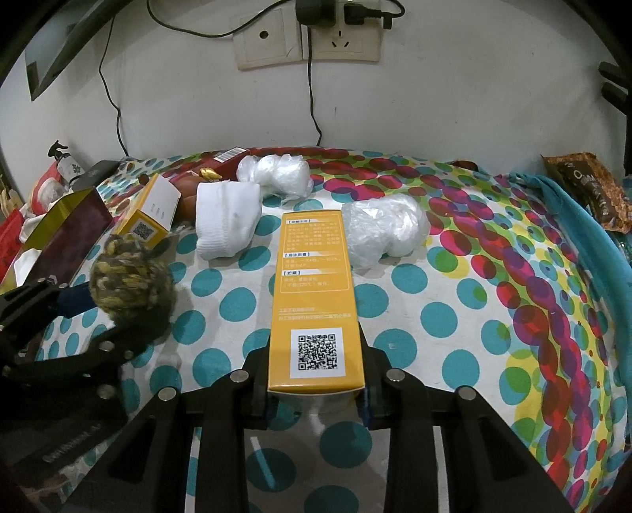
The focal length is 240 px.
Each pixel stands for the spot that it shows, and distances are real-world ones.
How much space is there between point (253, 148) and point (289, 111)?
0.257ft

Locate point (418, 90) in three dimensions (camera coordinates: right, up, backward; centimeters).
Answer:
(11.6, 20.0, -20.1)

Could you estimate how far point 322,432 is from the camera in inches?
3.82

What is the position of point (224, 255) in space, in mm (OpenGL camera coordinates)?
(-62, 9, -158)

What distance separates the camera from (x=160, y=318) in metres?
0.125

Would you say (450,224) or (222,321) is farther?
(450,224)

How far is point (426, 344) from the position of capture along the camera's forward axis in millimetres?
122

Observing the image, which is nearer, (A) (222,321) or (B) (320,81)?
(A) (222,321)

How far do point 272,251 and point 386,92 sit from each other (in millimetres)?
222

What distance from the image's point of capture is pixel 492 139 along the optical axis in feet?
0.696

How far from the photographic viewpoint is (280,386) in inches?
2.73

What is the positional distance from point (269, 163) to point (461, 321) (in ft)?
0.607

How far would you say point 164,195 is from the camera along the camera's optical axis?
0.496 ft

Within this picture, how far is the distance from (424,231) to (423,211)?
1.3 cm

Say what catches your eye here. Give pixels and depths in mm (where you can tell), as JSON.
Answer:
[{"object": "long yellow medicine box", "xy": [316, 291], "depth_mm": 90}, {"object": "teal cloth", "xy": [572, 220]}, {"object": "snack bag", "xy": [588, 189]}]

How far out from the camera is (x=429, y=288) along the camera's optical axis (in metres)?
0.145

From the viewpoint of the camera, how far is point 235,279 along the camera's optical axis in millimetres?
160

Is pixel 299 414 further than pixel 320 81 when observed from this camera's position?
No
